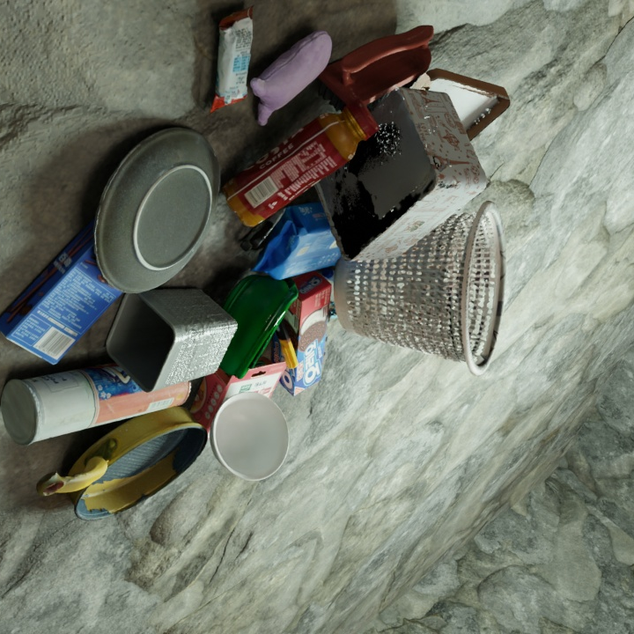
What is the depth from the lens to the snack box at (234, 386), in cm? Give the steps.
Opposite edges: (190, 414), (284, 362)
True size across the view: about 15.2 cm
Size in pixels = sqrt((284 - 190)^2 + (414 - 362)^2) = 107 px
Focal length: about 810 px
Distance from the camera = focal length * true size / size in pixels = 810 * 15.2 / 107 = 115.1 cm
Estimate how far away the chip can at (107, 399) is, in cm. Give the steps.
Opposite edges: (0, 413), (191, 383)
True size across the view: about 21.9 cm
Size in pixels = sqrt((191 - 0)^2 + (413 - 383)^2) = 193 px
Distance from the camera = focal length * true size / size in pixels = 810 * 21.9 / 193 = 91.9 cm
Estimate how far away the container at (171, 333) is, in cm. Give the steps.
Opposite edges: (106, 339), (232, 339)
True size across the view: about 14.5 cm
Size in pixels = 232 - 106 = 126 px
Distance from the camera = focal length * true size / size in pixels = 810 * 14.5 / 126 = 93.2 cm
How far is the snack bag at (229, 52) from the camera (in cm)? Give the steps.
Opposite edges: (238, 11), (228, 105)
True size across the view: about 9.0 cm
Size in pixels = sqrt((238 - 228)^2 + (105 - 11)^2) = 95 px
Distance from the camera = focal length * true size / size in pixels = 810 * 9.0 / 95 = 76.7 cm
